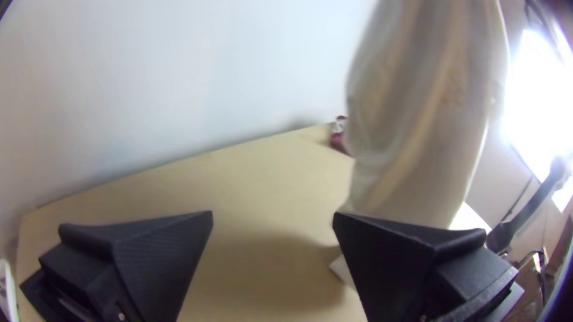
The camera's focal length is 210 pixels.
### Of the two, the spot at pixel column 168, row 61 and the spot at pixel column 363, row 237, which one is farther back? Return JSON.
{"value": "spot at pixel column 168, row 61"}

### What is the depth value of the spot at pixel column 280, row 119, in millimeters? Return JSON.
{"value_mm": 758}

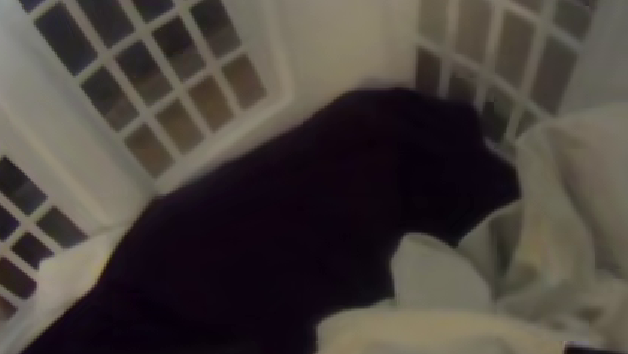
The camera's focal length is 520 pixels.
### Of the two, the spot at pixel column 318, row 56 and the spot at pixel column 488, row 179, which one is farther back? Return JSON.
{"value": "spot at pixel column 318, row 56"}

### What is the depth value of the spot at pixel column 348, row 141, in millimeters? Return JSON.
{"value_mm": 247}

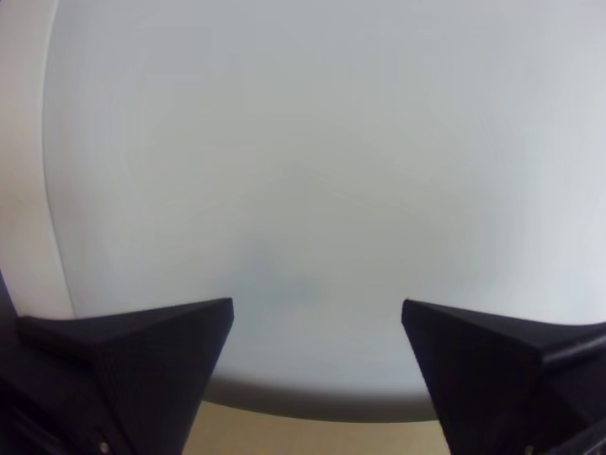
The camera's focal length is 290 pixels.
### Of the two, the spot at pixel column 210, row 318 and the spot at pixel column 216, row 230, which one is farther back? Return JSON.
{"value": "spot at pixel column 216, row 230"}

### What is the depth value of the spot at pixel column 308, row 344, in millimeters? Return JSON.
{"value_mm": 485}

